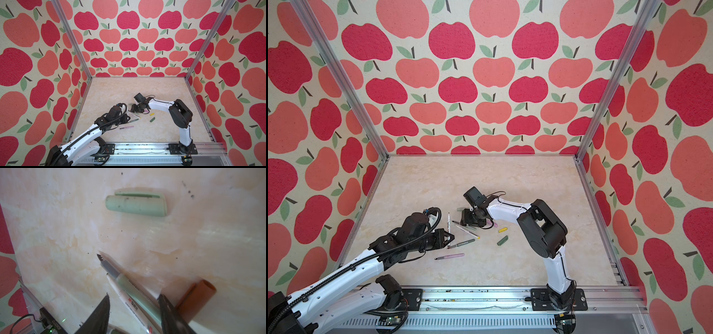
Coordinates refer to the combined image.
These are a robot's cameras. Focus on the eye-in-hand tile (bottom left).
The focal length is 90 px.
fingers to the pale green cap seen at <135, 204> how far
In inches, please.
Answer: roughly 3.4 inches
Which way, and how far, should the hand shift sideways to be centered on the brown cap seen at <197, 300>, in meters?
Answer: 0.052 meters to the right
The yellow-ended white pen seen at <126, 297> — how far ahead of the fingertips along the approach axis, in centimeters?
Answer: roughly 1.3 centimeters
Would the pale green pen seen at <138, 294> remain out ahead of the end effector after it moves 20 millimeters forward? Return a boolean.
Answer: false
